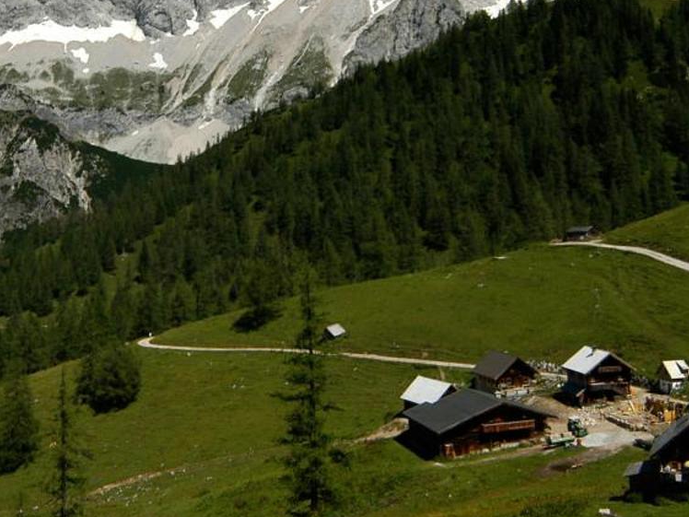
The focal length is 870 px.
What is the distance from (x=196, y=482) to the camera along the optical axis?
73.9 metres

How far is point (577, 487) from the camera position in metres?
61.8

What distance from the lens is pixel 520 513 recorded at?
56.7 meters

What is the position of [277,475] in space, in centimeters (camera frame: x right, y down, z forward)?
(-563, 1690, 6936)

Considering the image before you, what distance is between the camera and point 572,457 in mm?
69432

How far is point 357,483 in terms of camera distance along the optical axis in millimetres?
68816

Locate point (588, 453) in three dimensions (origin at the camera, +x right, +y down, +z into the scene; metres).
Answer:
(18.31, 14.80, 70.04)

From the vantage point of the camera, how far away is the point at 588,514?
2157 inches

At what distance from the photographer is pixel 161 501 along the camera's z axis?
233 ft

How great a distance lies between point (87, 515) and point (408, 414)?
3001 centimetres

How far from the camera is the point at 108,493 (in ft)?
249

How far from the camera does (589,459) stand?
68.8m

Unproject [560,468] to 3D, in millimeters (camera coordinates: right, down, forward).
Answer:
(15644, 15401, 67581)
